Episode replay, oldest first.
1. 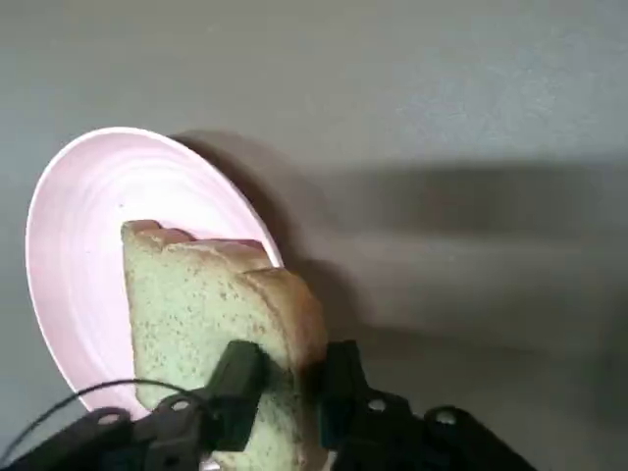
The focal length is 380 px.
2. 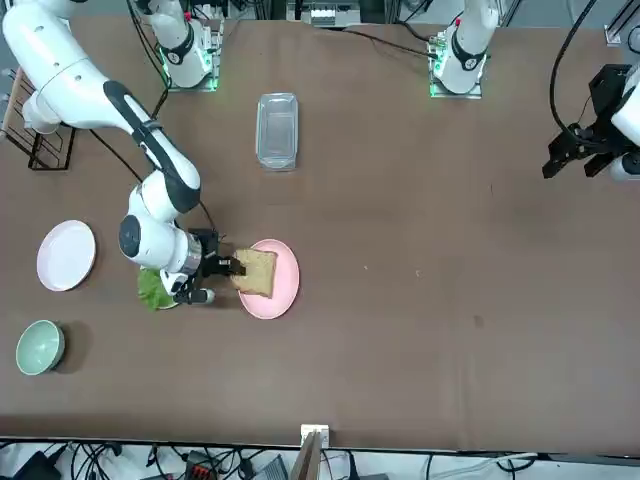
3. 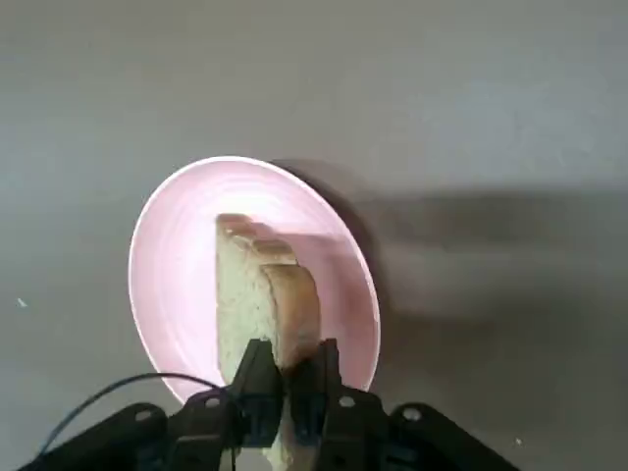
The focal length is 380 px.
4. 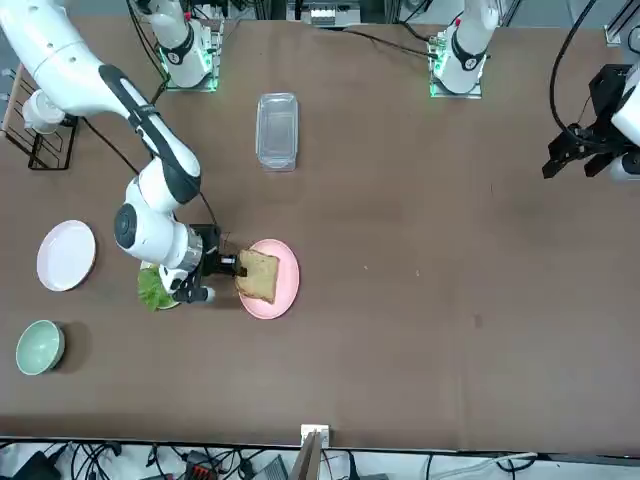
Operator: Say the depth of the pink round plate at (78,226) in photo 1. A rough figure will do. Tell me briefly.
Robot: Estimated at 24 cm.
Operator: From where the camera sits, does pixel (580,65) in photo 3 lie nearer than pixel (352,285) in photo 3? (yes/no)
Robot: Yes
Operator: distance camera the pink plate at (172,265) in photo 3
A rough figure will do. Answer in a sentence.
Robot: It's about 30 cm away.
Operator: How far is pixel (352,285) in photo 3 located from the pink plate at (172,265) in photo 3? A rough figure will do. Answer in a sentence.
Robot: They're about 15 cm apart.
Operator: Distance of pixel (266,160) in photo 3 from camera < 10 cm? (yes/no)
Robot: No
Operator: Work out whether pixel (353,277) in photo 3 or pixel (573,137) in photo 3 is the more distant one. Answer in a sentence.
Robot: It would be pixel (353,277) in photo 3.
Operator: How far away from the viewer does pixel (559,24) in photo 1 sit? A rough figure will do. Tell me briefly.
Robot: 13 cm, roughly.
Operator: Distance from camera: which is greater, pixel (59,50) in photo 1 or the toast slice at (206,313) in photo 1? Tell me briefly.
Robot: Farther: pixel (59,50) in photo 1
